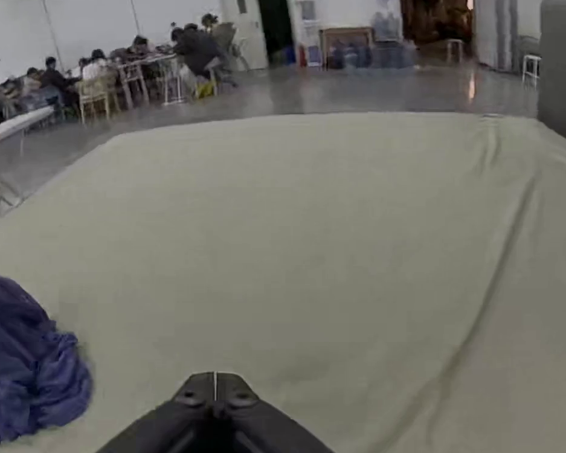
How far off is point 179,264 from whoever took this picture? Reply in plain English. Relative to the camera, point 179,264 sits at a depth of 58.3 centimeters.
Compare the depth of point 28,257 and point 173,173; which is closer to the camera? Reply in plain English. The nearer to the camera, of point 28,257 and point 173,173, is point 28,257.
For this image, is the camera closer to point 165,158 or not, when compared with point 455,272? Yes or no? no
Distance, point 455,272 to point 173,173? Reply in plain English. The distance from point 455,272 to point 173,173 is 76.9 centimeters.
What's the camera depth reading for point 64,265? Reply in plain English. Looking through the camera, point 64,265 is about 60.6 centimeters away.
